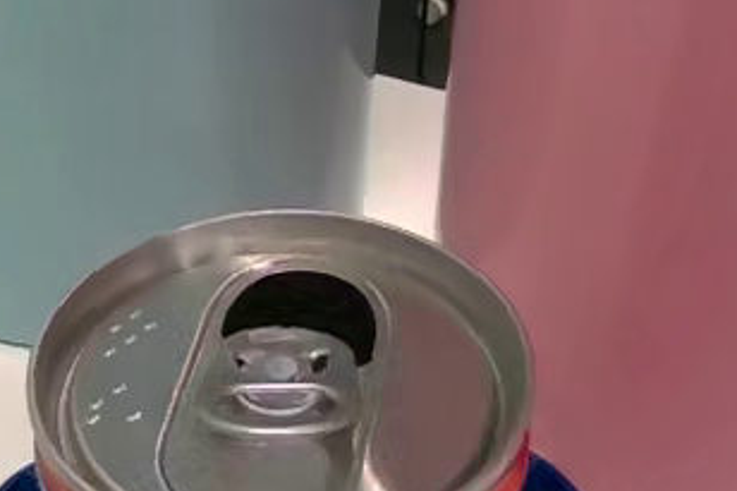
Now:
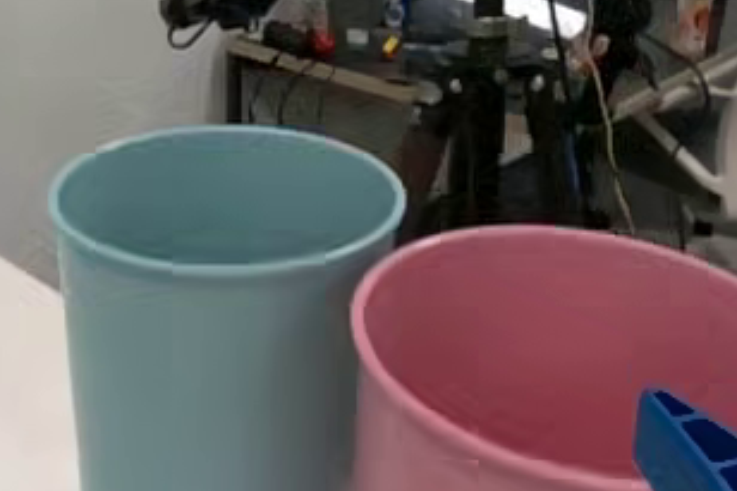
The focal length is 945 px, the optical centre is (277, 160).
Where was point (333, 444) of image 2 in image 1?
out of view
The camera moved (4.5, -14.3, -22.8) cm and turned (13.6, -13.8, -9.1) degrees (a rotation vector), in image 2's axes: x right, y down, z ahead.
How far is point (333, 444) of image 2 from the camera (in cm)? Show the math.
Same point in image 1: out of view, so can't triangulate
Depth ≈ 41.9 cm
